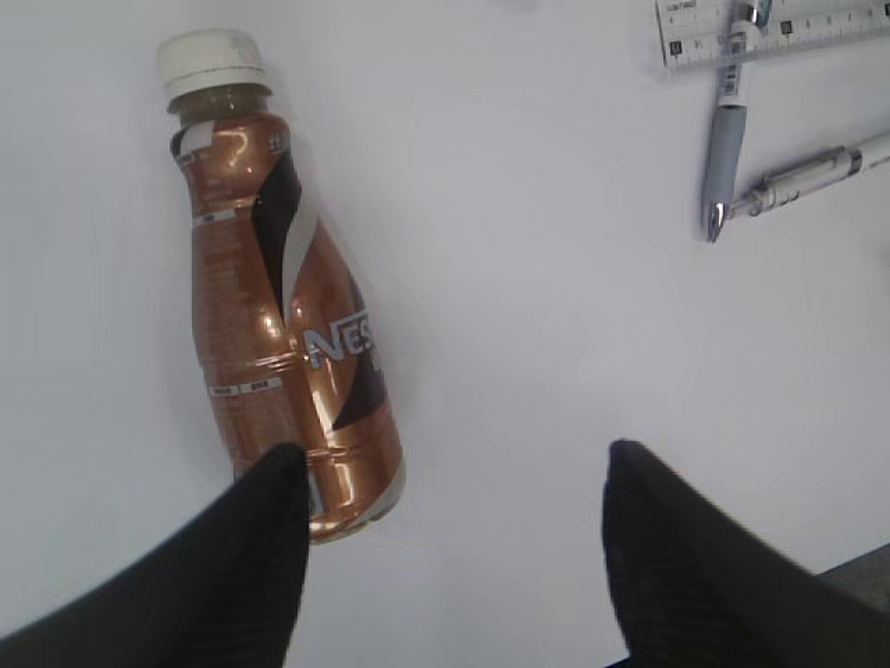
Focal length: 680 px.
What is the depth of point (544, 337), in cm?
28.5
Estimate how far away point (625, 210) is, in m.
0.285
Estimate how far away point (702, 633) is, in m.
0.080
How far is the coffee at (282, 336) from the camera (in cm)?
20.9
